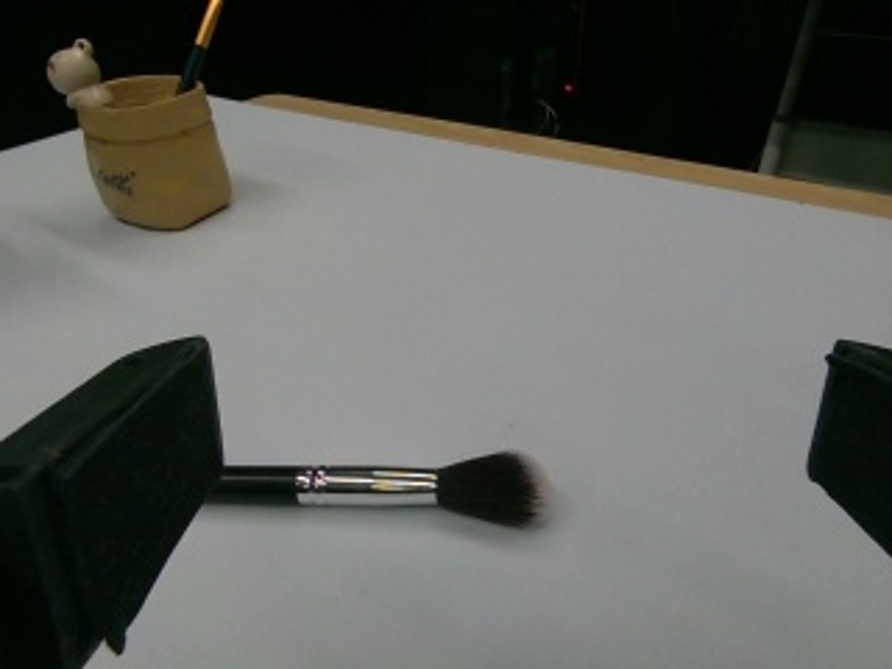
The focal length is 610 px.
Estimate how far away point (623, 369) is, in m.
0.250
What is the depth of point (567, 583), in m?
0.173
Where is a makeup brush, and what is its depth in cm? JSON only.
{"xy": [491, 489], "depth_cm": 18.1}
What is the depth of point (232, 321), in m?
0.290
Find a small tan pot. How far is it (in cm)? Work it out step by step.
Position in the image: (154, 151)
Edge pixels: (90, 169), (217, 137)
Apparent size = sqrt((217 - 90)**2 + (169 - 137)**2) = 131 px
Physical size ~ 7.8 cm
Distance = focal length * physical size / apparent size = 610 * 7.8 / 131 = 36.3 cm
